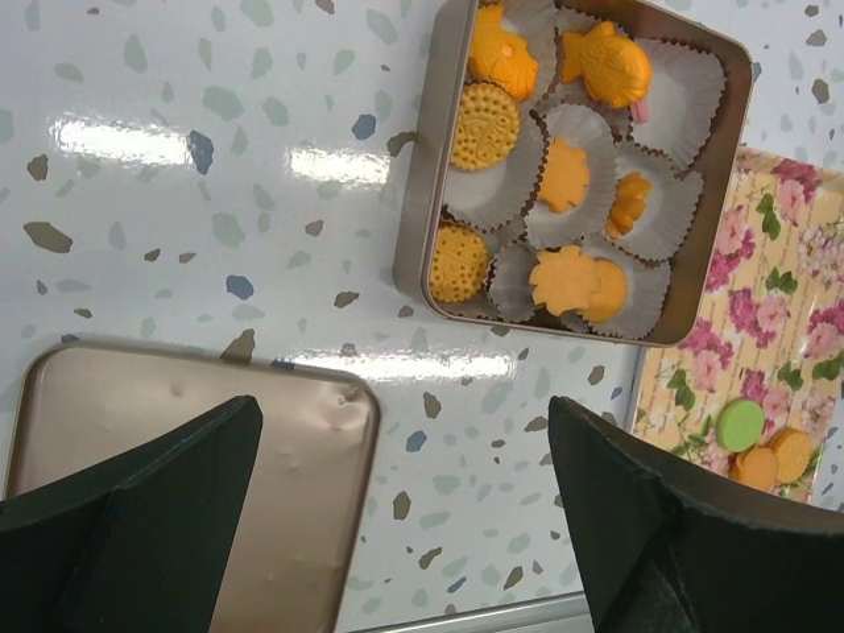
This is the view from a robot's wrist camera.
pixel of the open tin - 421,236
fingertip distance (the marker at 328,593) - No marker in view.
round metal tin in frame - False.
